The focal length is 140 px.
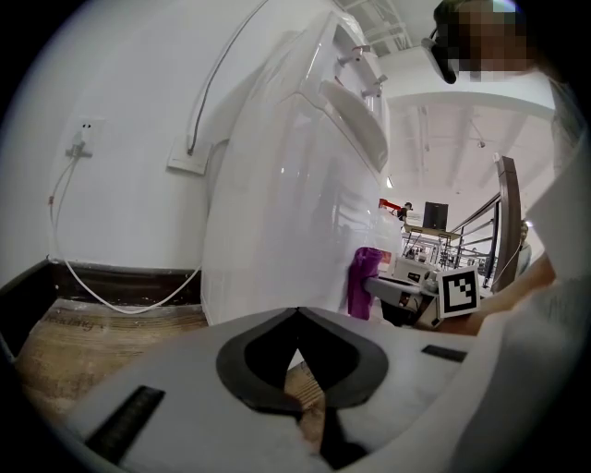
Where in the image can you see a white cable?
[125,310]

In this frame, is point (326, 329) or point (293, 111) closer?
point (326, 329)

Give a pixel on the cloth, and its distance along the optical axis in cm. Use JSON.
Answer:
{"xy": [362, 275], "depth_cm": 23.7}

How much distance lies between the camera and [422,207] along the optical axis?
4.46 m

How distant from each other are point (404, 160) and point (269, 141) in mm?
5465

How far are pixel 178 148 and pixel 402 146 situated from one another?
4.96 m

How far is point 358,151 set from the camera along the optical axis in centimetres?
19.2

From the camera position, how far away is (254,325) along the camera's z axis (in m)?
0.08

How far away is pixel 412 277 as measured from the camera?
1.793 feet

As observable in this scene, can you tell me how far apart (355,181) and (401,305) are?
21.0 cm

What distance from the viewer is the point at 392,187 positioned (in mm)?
5135

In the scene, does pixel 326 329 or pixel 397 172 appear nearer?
pixel 326 329

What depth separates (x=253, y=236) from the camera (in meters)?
0.12

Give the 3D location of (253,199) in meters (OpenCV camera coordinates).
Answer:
(-0.042, -0.037, 0.130)

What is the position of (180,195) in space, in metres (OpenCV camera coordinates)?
(-0.264, -0.094, 0.257)

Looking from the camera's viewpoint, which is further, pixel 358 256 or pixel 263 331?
pixel 358 256

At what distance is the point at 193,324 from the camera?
23.6cm

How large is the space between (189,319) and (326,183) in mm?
391

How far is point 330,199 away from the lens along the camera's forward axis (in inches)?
6.45
